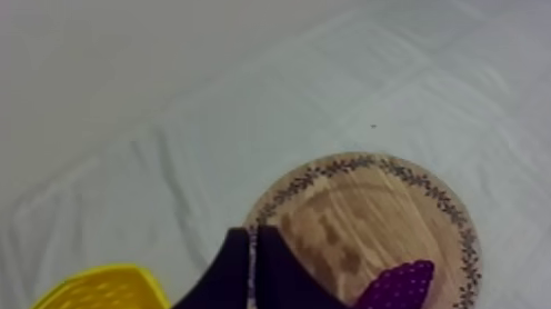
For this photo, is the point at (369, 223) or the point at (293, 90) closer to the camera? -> the point at (369, 223)
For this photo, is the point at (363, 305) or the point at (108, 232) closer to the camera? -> the point at (363, 305)
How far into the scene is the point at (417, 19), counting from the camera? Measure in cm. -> 83.6 centimetres
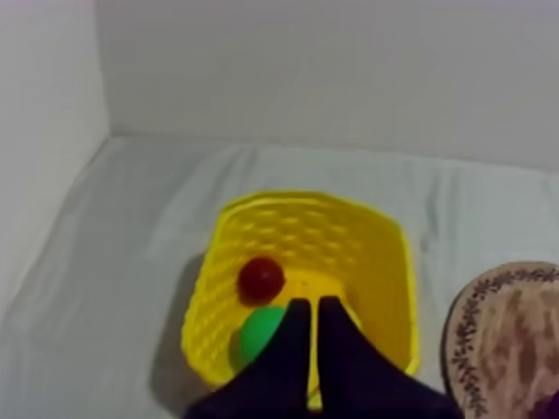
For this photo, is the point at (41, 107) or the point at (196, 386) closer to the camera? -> the point at (196, 386)
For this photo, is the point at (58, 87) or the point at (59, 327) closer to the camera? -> the point at (59, 327)
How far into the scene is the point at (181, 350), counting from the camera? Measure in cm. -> 42.9 centimetres
